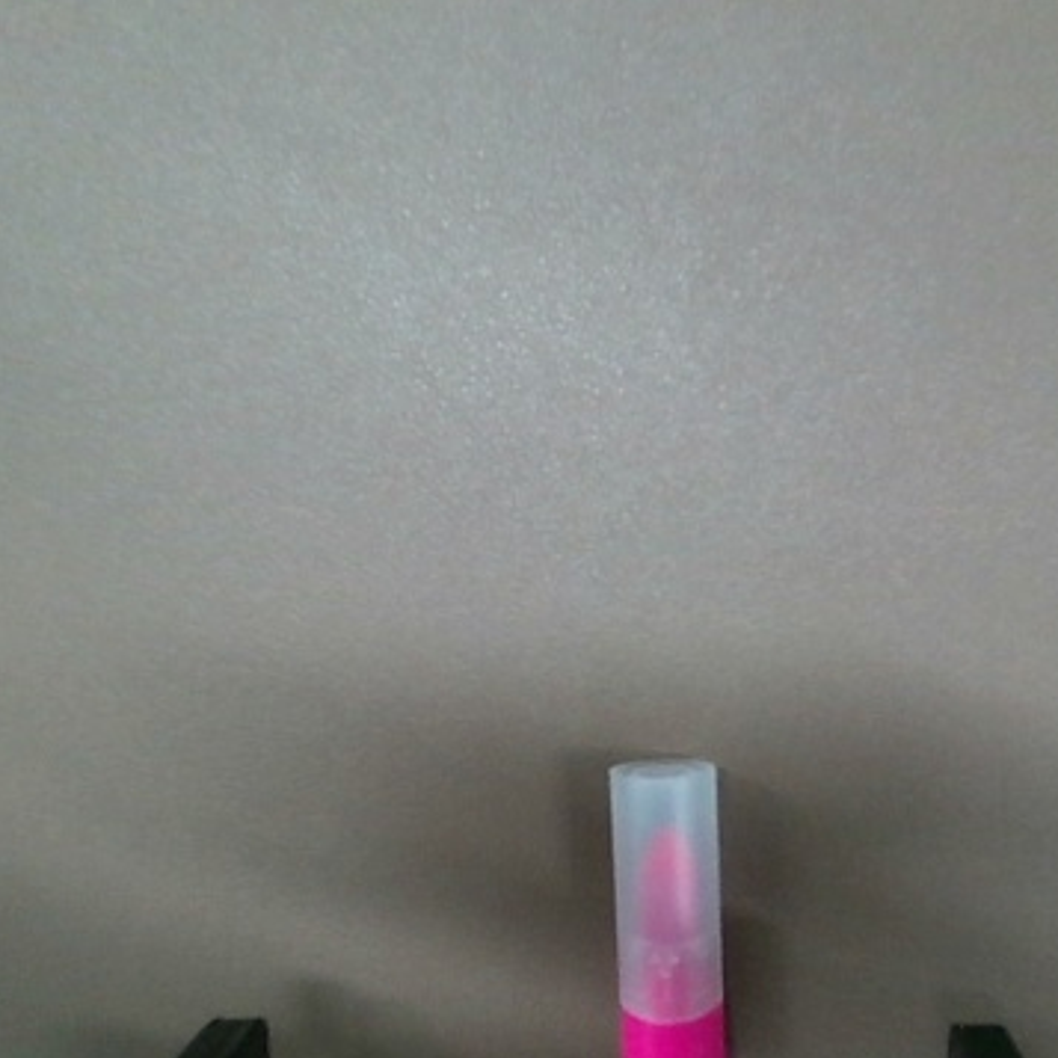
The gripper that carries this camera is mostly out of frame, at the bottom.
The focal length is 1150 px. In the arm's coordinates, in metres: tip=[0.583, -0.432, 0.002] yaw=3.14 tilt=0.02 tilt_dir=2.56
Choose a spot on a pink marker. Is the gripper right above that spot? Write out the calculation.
Pink marker: at (659, 801)
Spot straight below the gripper: (613, 1039)
Gap right in the picture ≈ 0.007 m
Gap up in the picture ≈ 0.036 m
Picture right, in the arm's axes = (cos(yaw), sin(yaw)) = (cos(3.14), sin(3.14)) = (-1.000, 0.002)
Picture up, in the arm's axes = (-sin(yaw), cos(yaw)) = (-0.002, -1.000)
Move = gap right · picture right + gap up · picture up = 0.007 · (-1.000, 0.002) + 0.036 · (-0.002, -1.000) = (-0.007, -0.036) m
Goal = tip + move = (0.583, -0.432) + (-0.007, -0.036) = (0.576, -0.468) m
Distance to move = √((-0.007)² + (-0.036)²) = 0.037 m
Lined up (within 0.02 m)? 0.037 ≥ 0.02, so no
